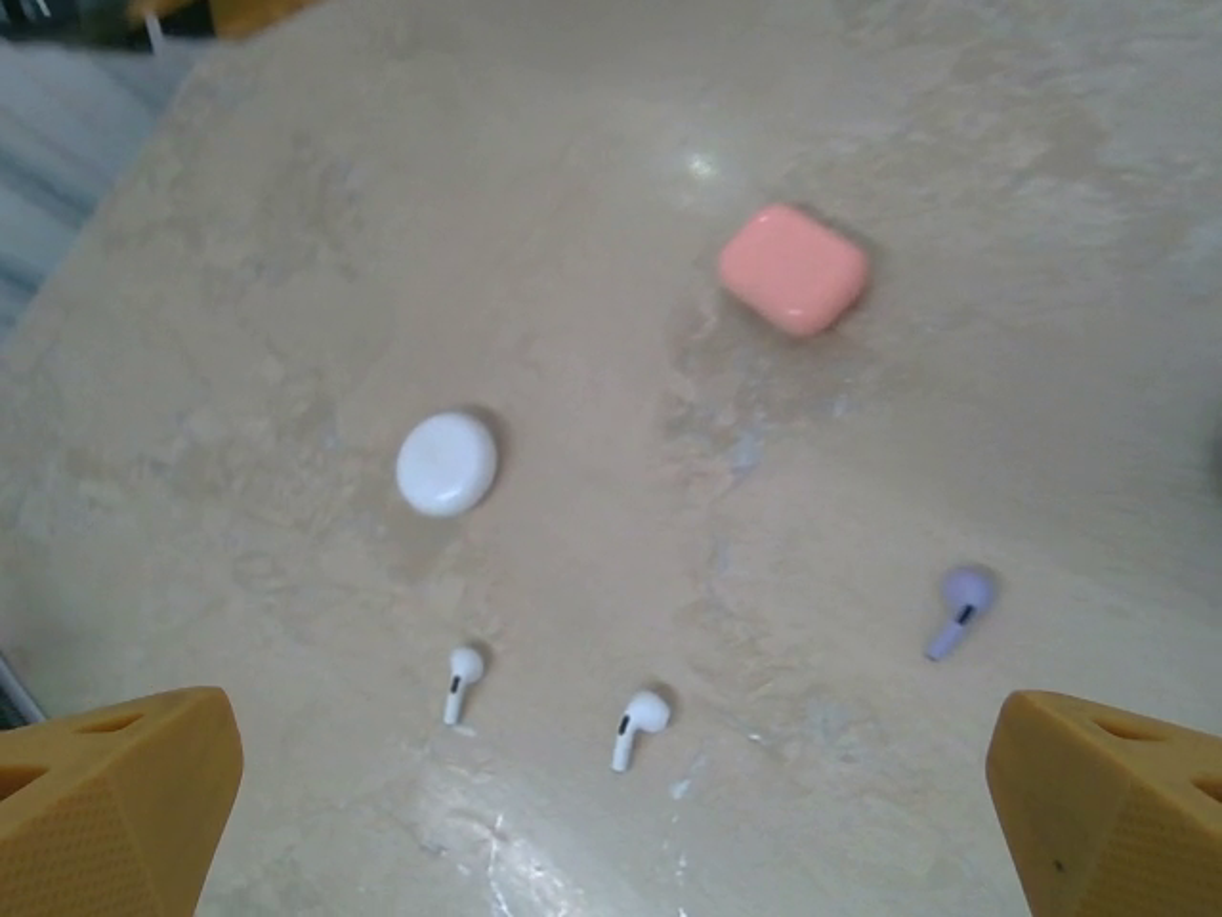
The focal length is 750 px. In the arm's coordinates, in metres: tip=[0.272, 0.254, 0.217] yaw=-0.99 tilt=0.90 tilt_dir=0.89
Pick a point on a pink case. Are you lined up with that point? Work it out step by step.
Pink case: at (787, 266)
Going straight down, the gripper lands at: (819, 749)
Error right in the picture: about 0.011 m (as if seen from straight overhead; perspective puts the point's pixel left of the landing spot)
Error up in the picture: about 0.186 m
Picture right, in the arm's axes = (cos(yaw), sin(yaw)) = (cos(-0.99), sin(-0.99)) = (0.549, -0.836)
Picture up, in the arm's axes = (-sin(yaw), cos(yaw)) = (0.836, 0.549)
Move = error right * picture right + error up * picture up = 0.011 * (0.549, -0.836) + 0.186 * (0.836, 0.549) = (0.162, 0.093) m
New position = tip + move = (0.272, 0.254) + (0.162, 0.093) = (0.434, 0.347) m
Length of the move = sqrt(0.162^2 + 0.093^2) = 0.187 m
Lined up (within 0.02 m)? 0.187 >= 0.02, so no
